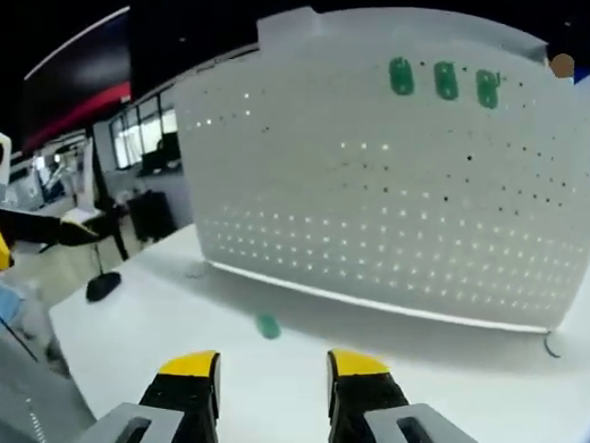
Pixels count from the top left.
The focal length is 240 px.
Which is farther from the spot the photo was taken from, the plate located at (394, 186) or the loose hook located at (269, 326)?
The loose hook
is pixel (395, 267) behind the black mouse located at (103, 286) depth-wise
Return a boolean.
False
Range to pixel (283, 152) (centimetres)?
~31.4 cm
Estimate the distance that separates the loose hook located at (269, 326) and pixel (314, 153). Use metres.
~0.238 m
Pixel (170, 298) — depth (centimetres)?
~37.5 cm
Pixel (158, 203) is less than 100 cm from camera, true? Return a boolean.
False
